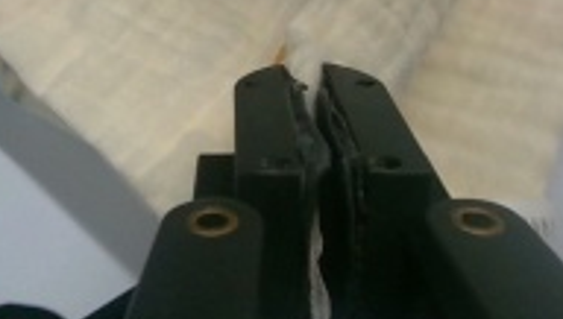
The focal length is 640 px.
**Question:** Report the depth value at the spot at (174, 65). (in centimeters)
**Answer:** 15 centimeters

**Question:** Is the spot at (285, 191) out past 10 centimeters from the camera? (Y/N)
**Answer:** N

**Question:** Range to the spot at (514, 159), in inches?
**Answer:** 6 inches

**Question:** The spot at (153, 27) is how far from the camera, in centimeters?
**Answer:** 15 centimeters

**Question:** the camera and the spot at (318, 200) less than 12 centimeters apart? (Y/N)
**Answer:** Y

